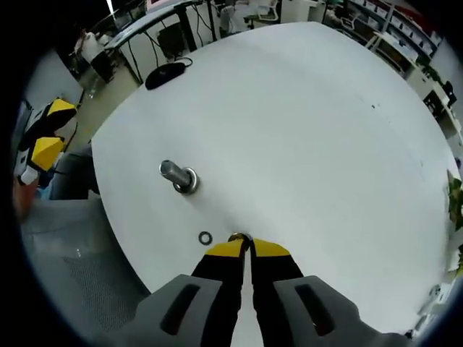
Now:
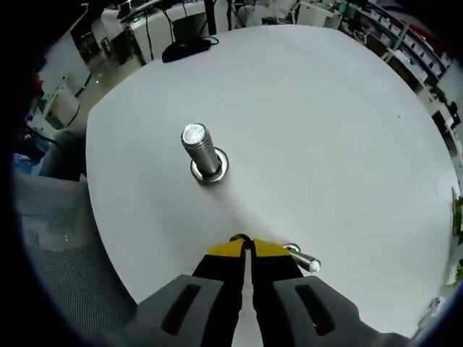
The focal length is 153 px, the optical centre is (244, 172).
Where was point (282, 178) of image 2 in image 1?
[239, 184]
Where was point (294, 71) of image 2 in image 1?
[258, 83]
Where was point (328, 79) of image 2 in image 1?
[292, 83]
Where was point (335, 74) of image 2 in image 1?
[301, 75]
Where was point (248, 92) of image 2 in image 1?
[215, 113]
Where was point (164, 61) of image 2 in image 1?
[148, 89]
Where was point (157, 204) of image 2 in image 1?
[155, 209]
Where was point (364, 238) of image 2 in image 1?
[322, 230]
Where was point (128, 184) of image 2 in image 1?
[133, 197]
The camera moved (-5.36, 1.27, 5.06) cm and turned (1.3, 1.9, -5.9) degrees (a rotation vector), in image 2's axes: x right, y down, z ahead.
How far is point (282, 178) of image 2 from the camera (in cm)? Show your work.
Match in image 1: (239, 184)
Lens distortion: small
Without the rotation = (239, 184) rotated by (-1.3, -1.9, 5.9) degrees = (233, 187)
Parallax in x = 233 - 282 = -49 px
Pixels from centre = 233 - 244 = -11 px
Depth = (focal length · move right - pixels from centre · move ahead) / parallax = (153 · (-5.36) - (-11) · 5.06) / (-49) = (-820.08 - (-55.66)) / (-49) = -764.42 / (-49) = 15.6 cm
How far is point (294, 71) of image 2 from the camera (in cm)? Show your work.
Match in image 1: (258, 83)
Lens distortion: too large to triangulate
Estimated depth ≈ 22.1 cm
